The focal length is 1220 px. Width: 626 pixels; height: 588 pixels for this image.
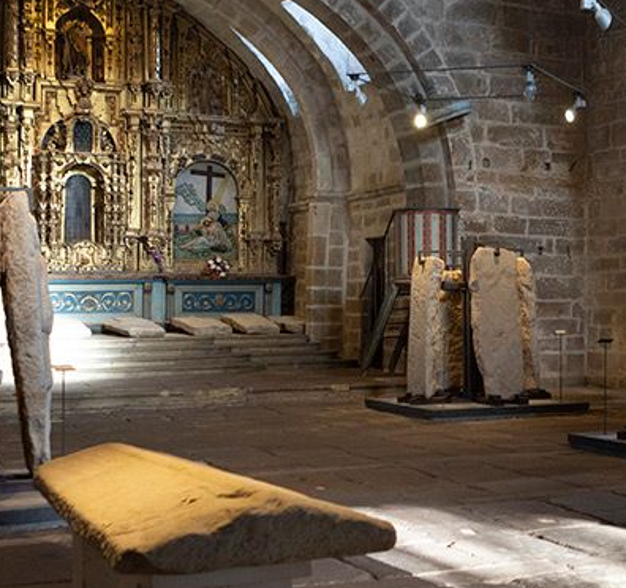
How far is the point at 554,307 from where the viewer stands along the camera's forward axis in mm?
12966

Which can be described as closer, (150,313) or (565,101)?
(565,101)

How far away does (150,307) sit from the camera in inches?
627

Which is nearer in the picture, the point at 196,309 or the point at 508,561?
the point at 508,561

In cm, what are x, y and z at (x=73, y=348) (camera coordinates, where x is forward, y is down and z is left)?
(1372, 59, 261)

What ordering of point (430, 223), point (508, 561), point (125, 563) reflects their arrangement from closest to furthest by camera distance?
1. point (125, 563)
2. point (508, 561)
3. point (430, 223)

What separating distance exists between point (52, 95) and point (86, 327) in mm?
3235

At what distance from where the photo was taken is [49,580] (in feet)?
14.3

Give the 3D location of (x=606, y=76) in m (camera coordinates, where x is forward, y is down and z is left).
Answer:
(12.72, -2.32, -3.12)

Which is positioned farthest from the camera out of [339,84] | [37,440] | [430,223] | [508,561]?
[339,84]

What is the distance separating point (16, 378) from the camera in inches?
222

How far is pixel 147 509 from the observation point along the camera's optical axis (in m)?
2.93

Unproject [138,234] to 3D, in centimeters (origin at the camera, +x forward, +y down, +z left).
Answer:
(1606, -77, 225)

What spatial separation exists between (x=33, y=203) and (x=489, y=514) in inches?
431

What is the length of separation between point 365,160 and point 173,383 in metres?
4.13

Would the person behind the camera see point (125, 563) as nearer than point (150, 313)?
Yes

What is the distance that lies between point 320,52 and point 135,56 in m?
3.06

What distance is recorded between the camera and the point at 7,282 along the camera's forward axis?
549cm

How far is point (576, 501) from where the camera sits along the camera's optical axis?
589cm

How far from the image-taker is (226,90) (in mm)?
16759

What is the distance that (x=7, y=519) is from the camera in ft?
17.3

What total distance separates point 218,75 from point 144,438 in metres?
9.38

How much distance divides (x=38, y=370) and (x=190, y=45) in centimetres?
1161
